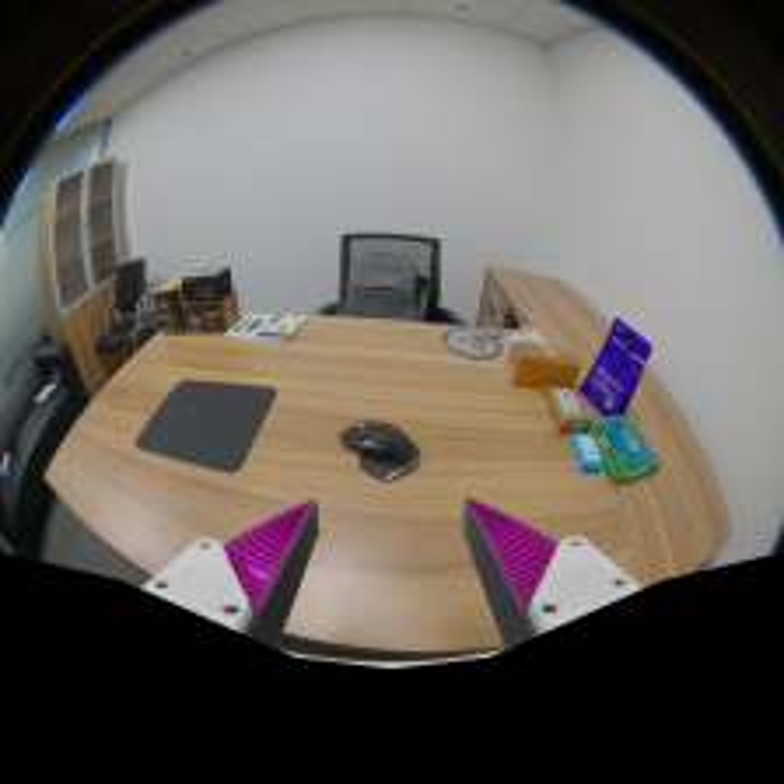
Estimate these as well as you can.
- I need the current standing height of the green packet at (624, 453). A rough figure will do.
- I'd say 4 cm.
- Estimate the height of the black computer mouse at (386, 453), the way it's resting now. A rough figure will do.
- It's 5 cm tall.
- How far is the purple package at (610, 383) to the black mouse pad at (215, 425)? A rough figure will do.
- 79 cm
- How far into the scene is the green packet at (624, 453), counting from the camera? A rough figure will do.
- Close to 43 cm.
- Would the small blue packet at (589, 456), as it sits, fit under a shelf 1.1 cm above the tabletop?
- no
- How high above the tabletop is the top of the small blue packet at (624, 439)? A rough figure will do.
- Its top is 4 cm up.
